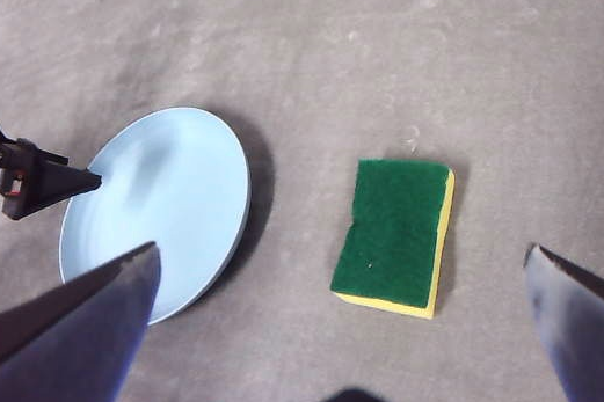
As far as I can tell, the sponge at [386, 271] is 34.6 cm from the camera.
The estimated length of the sponge at [386, 271] is 10.3 cm.
The estimated width of the sponge at [386, 271] is 6.5 cm.
